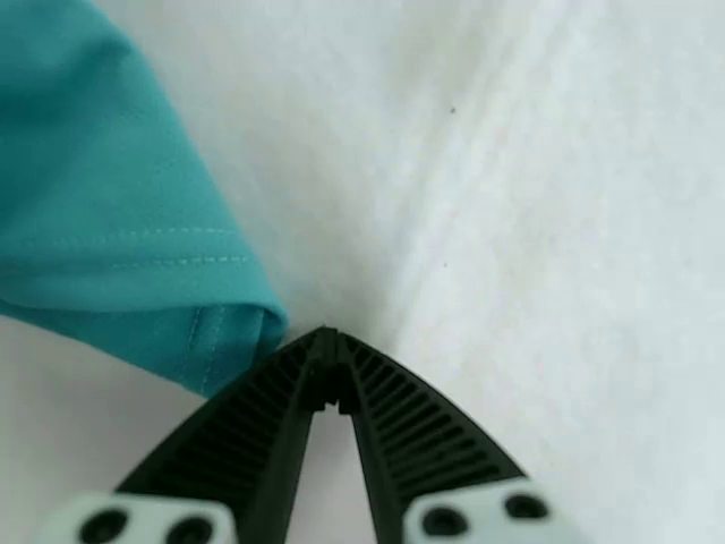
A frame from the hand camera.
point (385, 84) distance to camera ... 0.119 m
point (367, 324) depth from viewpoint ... 0.132 m
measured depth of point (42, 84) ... 0.105 m
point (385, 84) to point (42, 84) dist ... 0.073 m
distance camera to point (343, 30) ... 0.117 m
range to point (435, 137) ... 0.121 m
